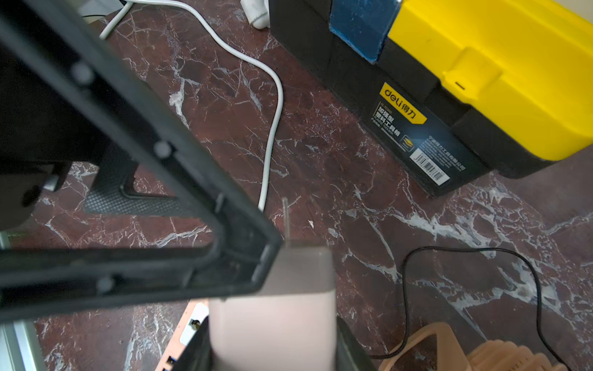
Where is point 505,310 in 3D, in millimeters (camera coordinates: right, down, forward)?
(212, 119, 269)

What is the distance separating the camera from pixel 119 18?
384mm

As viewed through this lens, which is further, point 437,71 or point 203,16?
point 203,16

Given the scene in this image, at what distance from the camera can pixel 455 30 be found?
181mm

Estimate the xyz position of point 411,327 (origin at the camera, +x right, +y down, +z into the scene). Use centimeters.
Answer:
(11.4, 13.4, 25.6)

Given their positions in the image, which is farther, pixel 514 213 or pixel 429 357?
pixel 514 213

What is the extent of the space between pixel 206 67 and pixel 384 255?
34.5cm

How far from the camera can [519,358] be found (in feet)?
0.55

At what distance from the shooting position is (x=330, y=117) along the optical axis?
342mm

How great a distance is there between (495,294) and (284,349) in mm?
296

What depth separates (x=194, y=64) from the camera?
0.36 metres

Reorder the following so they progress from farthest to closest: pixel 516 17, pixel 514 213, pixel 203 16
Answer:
pixel 203 16, pixel 514 213, pixel 516 17

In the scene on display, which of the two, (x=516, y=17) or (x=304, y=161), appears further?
(x=304, y=161)

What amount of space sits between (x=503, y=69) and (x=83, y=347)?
1.362 feet

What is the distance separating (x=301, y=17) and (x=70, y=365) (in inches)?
16.99

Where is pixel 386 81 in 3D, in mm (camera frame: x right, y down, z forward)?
(89, -98, 258)

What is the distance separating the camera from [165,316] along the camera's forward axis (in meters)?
0.24

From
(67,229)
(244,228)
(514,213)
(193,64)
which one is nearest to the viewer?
(244,228)

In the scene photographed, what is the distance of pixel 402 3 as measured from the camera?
0.637ft

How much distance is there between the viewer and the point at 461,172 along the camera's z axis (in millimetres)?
248

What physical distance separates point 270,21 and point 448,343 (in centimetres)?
41.1

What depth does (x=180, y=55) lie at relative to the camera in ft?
1.20

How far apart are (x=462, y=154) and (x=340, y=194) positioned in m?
0.12
